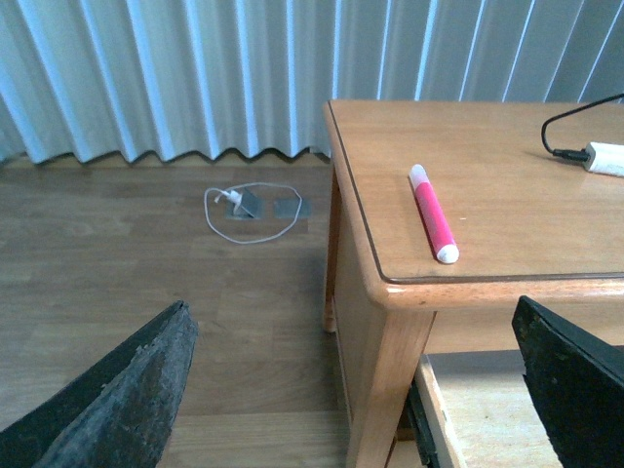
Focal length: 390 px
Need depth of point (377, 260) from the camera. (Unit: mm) 281 millimeters
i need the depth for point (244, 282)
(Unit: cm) 100.0 centimeters
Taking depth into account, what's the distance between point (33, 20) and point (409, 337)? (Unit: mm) 1443 millimeters
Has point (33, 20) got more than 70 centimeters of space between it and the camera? Yes
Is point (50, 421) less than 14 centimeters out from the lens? Yes
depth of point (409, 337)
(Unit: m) 0.307 meters
